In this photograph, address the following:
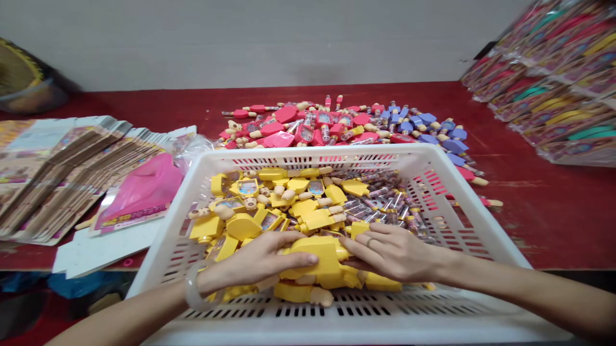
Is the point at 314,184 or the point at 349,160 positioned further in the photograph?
the point at 314,184

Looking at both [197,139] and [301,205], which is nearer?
[301,205]

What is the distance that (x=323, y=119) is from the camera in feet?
1.558

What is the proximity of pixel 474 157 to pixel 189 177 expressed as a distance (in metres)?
0.947

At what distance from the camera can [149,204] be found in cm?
47.7

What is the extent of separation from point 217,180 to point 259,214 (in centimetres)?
16.7

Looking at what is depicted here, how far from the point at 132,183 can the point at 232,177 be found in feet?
1.295

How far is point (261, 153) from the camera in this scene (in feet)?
1.319

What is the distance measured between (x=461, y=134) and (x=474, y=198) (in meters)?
0.530

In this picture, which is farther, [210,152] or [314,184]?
[314,184]

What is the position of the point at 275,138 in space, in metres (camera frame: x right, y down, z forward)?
(-0.083, -0.137, 0.440)

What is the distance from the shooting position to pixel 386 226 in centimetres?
20.9

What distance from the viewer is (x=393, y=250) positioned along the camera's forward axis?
0.181m

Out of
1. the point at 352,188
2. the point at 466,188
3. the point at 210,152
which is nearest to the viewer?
the point at 466,188

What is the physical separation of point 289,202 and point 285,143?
0.720 ft

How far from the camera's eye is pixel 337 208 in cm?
40.3

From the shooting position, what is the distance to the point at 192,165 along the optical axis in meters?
0.354

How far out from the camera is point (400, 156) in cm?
43.0

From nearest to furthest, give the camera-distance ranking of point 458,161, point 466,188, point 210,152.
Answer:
point 466,188
point 210,152
point 458,161

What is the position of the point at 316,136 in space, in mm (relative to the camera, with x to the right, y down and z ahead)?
(38, -142, 443)

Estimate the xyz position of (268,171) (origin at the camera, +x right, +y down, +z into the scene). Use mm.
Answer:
(-100, -9, 438)

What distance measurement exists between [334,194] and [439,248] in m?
0.254

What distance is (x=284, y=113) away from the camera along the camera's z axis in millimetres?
479
